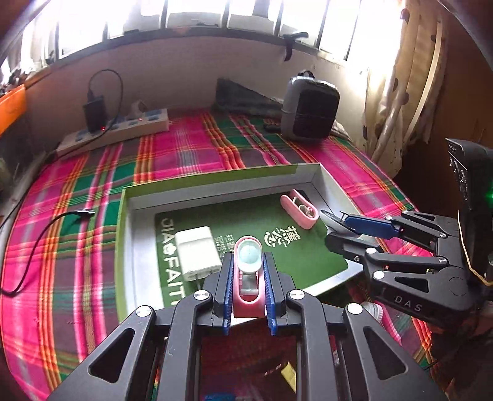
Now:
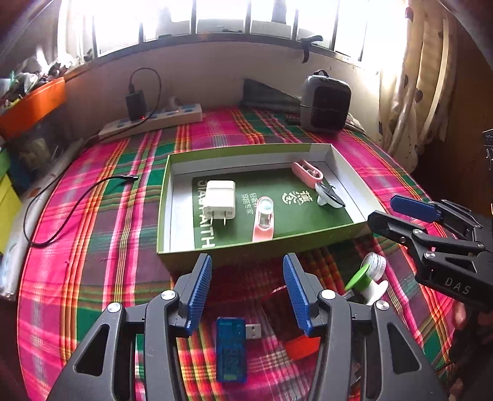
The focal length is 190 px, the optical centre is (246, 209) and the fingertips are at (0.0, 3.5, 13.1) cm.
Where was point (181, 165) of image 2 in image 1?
[141, 198]
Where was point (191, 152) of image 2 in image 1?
[152, 181]
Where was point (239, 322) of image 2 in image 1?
[229, 399]
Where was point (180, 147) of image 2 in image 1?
[141, 168]
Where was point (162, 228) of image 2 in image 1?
[122, 288]
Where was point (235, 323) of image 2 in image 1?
[224, 396]
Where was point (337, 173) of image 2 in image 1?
[326, 198]
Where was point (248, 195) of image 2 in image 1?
[223, 239]
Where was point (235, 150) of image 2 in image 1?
[205, 178]
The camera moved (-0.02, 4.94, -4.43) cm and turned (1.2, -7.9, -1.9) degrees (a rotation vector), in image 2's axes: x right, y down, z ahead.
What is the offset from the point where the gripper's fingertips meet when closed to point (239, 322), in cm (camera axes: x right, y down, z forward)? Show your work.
In image 1: (229, 399)
Lens distortion: too large to triangulate
Depth ≈ 12.5 cm
Right of the camera ≈ -0.5 cm
Down from the camera ≈ 8.5 cm
Offset = (right, down, depth) - fingertips = (-0.5, 8.5, 12.5) - (0.0, 3.5, 13.1) = (-0.5, 5.0, -0.6) cm
Between the fingers? no
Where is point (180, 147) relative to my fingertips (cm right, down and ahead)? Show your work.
In image 1: (141, 168)
Lens distortion: large, but it mostly cancels out here
With the camera's turn undone = (141, 168) rotated by (-1.2, 7.9, 1.9) degrees = (175, 172)
Parallax in y = 172 - 147 = 25 px
Pixels from centre = 172 - 209 = -37 px
Depth = (focal length × move down - pixels from centre × move ahead) / parallax = (190 × 4.94 - (-37) × (-4.43)) / 25 = (938.6 - 163.91) / 25 = 774.69 / 25 = 31.0 cm
Right of the camera ≈ -11.7 cm
Down from the camera ≈ -11.0 cm
Offset = (right, down, depth) - fingertips = (-11.7, -11.0, 31.0) - (0.0, 3.5, 13.1) = (-11.7, -14.5, 17.9) cm
Between the fingers? no
